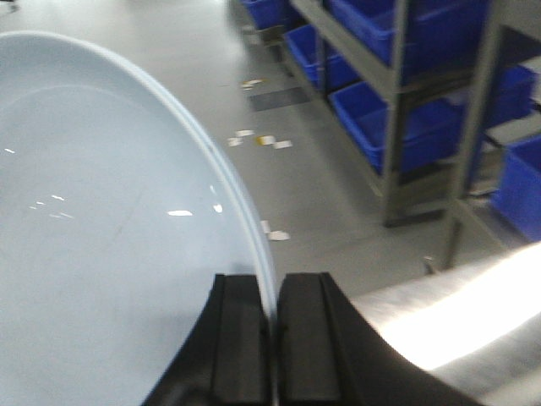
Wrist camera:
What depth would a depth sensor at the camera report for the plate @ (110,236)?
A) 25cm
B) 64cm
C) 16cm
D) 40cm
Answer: C
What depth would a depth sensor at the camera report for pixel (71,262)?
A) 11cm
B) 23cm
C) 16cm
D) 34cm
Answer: C
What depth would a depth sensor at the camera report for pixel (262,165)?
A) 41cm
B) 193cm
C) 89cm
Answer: B
